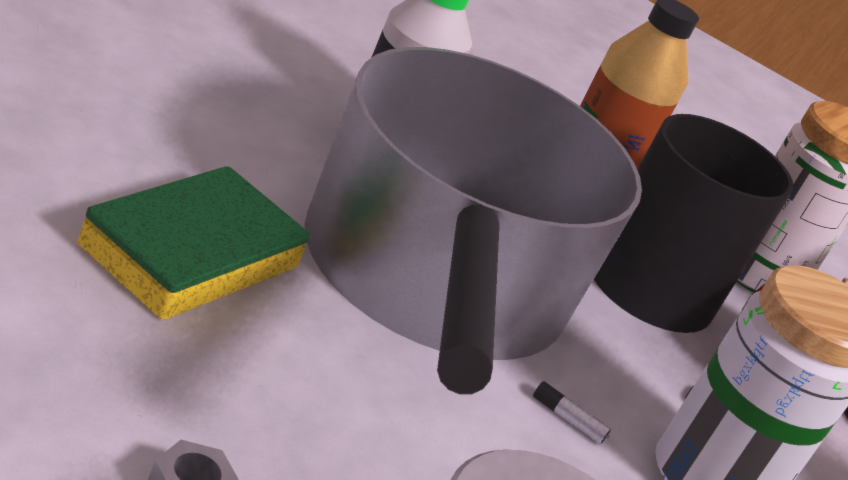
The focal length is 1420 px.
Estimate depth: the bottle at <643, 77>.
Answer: The z-distance from the camera to the bottle at <643, 77> is 91.6 cm.
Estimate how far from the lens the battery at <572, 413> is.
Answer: Relative to the camera, the battery at <572, 413> sits at a depth of 75.0 cm.
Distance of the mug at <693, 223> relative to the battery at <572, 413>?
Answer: The distance of the battery at <572, 413> from the mug at <693, 223> is about 15.0 cm.
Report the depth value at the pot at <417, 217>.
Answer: In this image, the depth of the pot at <417, 217> is roughly 72.7 cm.
